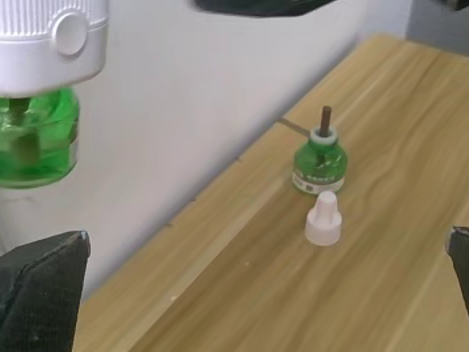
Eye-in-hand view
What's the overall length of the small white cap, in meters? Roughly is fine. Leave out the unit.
0.04
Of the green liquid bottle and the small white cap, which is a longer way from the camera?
small white cap
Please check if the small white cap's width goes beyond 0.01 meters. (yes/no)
Yes
